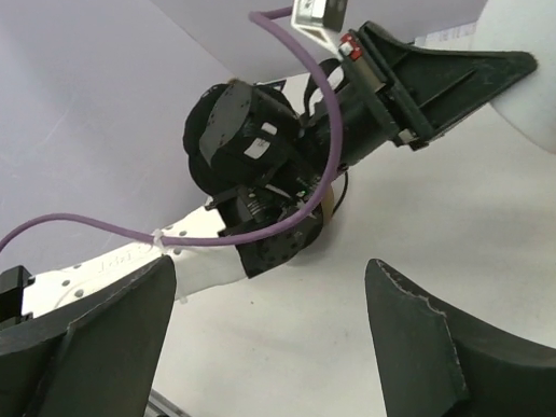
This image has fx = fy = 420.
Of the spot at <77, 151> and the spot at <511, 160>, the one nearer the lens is the spot at <511, 160>.
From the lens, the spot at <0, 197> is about 28 inches away.
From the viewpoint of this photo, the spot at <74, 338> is 3 inches away.
